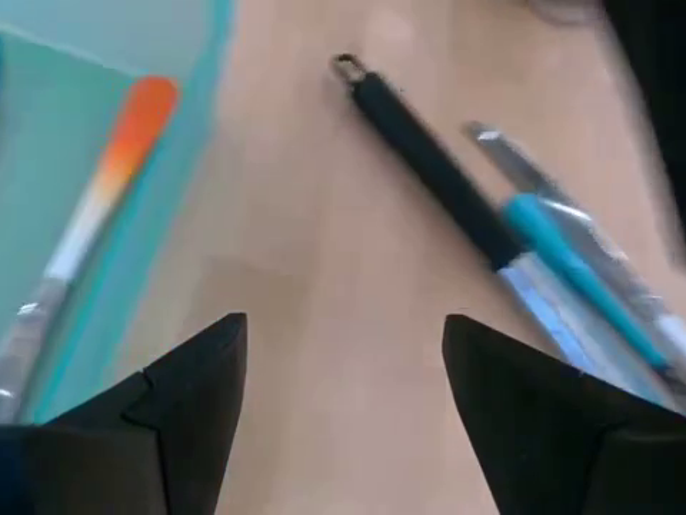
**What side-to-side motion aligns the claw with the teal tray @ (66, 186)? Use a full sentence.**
Taken left-right from the claw, the teal tray @ (66, 186) is located 11.2 cm left.

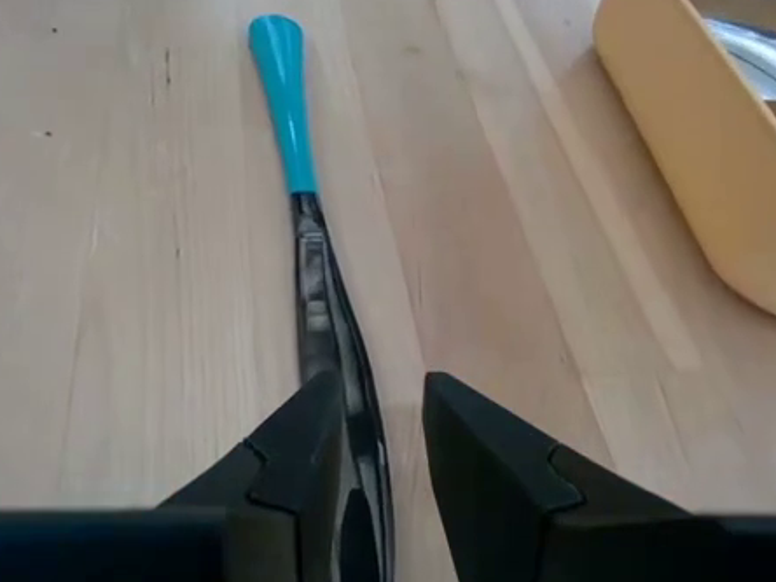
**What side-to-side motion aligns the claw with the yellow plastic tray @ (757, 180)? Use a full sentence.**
Taken left-right from the claw, the yellow plastic tray @ (757, 180) is located 12.1 cm right.

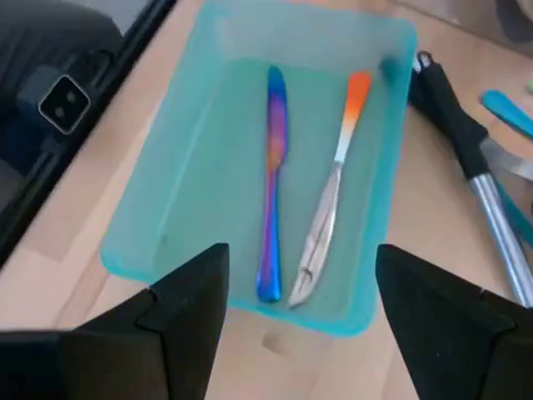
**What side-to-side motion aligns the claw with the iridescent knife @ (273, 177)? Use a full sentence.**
Taken left-right from the claw, the iridescent knife @ (273, 177) is located 1.1 cm left.

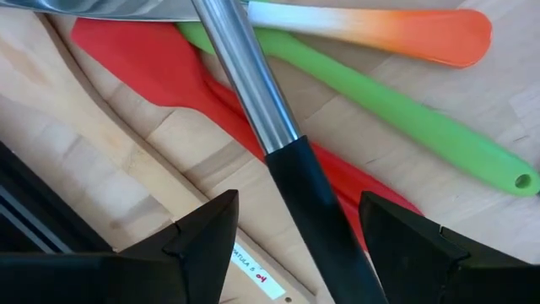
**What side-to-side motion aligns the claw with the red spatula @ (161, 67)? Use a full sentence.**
Taken left-right from the claw, the red spatula @ (161, 67) is located 6.3 cm left.

